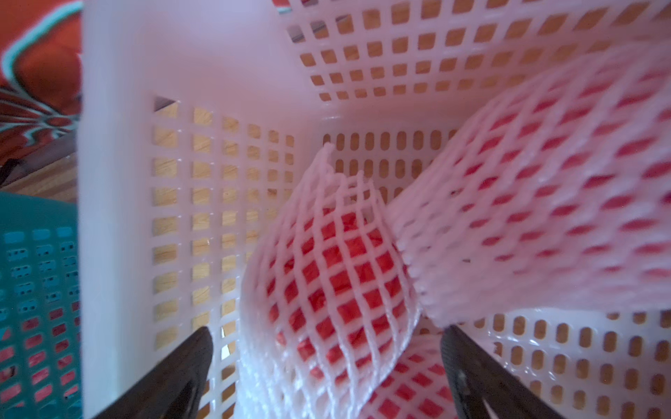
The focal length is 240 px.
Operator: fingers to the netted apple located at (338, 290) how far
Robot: Distance is 2.5cm.
